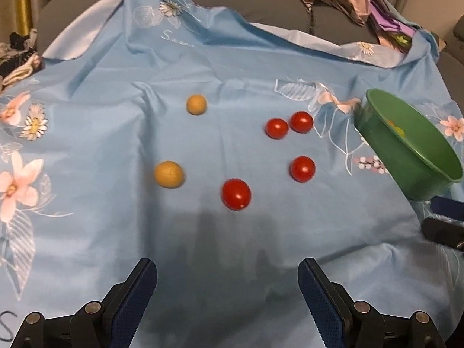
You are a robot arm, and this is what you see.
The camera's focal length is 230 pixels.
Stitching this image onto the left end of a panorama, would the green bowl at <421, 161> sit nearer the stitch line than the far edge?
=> yes
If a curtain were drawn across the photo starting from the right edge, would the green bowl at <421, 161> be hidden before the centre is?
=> yes
